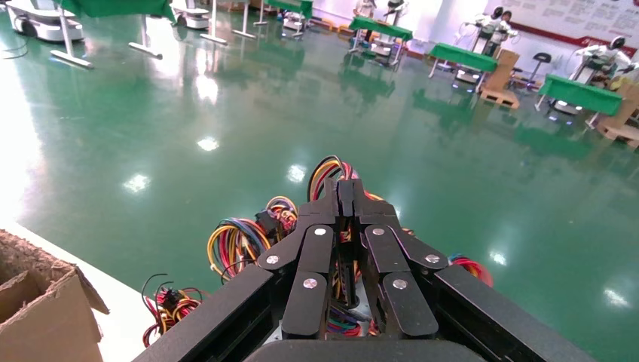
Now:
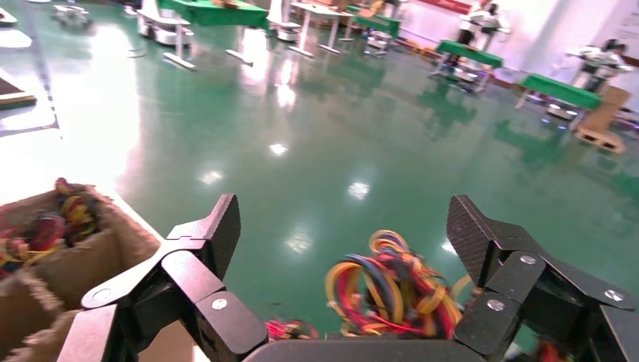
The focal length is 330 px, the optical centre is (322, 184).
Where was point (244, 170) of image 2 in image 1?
[165, 168]
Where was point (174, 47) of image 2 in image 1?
[62, 43]
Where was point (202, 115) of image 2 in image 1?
[109, 117]
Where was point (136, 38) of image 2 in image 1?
[12, 35]
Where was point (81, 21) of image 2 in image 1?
out of view
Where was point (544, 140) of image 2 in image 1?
[456, 104]
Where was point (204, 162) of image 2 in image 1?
[118, 166]
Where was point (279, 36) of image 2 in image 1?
[188, 24]
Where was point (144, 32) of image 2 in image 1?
[19, 28]
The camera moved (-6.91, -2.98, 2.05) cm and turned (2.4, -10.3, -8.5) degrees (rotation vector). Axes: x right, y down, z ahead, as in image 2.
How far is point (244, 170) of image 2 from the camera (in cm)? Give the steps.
Same point in image 1: (165, 168)
Lens distortion: small
Corrected for the turn = (165, 168) rotated by (-2.4, 10.3, 8.5) degrees = (236, 165)
Disparity in x = 236 − 244 = -8 px, too small to triangulate
Estimated depth ≈ 226.8 cm
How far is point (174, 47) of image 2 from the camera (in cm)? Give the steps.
Same point in image 1: (62, 43)
Lens distortion: small
Corrected for the turn = (62, 43) rotated by (-2.4, 10.3, 8.5) degrees = (169, 45)
Disparity in x = 169 − 174 = -5 px, too small to triangulate
Estimated depth ≈ 407.3 cm
